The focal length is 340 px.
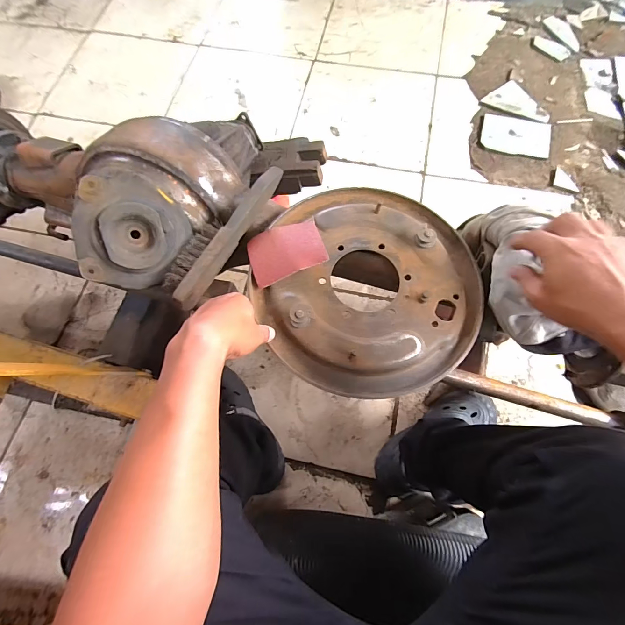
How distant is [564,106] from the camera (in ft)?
3.290

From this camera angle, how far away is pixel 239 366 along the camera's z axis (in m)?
0.769

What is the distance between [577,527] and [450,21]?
4.760 feet

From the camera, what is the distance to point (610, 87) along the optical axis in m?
1.022

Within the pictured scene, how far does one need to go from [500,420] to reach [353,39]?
4.050 ft

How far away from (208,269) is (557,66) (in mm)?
1310

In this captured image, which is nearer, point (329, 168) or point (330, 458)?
point (330, 458)

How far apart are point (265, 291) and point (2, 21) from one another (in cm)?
159.6

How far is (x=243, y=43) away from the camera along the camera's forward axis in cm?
113.2

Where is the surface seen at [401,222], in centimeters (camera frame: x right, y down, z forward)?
(12.5, -12.7, 47.2)

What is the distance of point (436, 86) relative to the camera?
3.410 ft

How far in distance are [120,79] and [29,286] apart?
2.307ft

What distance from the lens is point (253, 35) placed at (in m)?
1.147

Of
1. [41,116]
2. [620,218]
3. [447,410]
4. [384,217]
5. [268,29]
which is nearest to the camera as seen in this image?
[384,217]

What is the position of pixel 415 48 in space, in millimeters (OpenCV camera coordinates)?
(336, -862, 1093)

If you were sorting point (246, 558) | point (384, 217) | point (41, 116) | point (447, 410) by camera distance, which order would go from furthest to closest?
point (41, 116) → point (447, 410) → point (384, 217) → point (246, 558)

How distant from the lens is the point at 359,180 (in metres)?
0.941

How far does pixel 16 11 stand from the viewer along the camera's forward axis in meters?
1.170

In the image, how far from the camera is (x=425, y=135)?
3.207 ft

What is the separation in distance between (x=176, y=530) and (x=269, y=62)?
4.260 feet

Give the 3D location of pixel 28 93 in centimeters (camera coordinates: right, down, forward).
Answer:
(-88.1, -67.9, 104.0)

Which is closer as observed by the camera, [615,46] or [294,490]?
[294,490]

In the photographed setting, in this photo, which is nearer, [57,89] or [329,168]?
[329,168]
